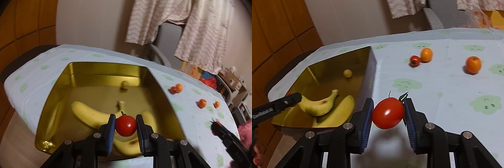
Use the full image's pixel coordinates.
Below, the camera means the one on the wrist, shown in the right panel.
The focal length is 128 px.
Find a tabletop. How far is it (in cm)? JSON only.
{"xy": [443, 88], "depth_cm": 24.1}
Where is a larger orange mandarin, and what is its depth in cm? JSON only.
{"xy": [473, 64], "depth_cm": 23.2}
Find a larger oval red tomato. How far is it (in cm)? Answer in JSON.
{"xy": [388, 113], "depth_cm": 10.4}
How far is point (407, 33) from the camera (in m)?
0.570
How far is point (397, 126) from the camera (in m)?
0.199
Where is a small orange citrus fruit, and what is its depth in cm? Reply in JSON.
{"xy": [426, 54], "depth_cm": 32.5}
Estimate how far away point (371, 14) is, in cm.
132.8
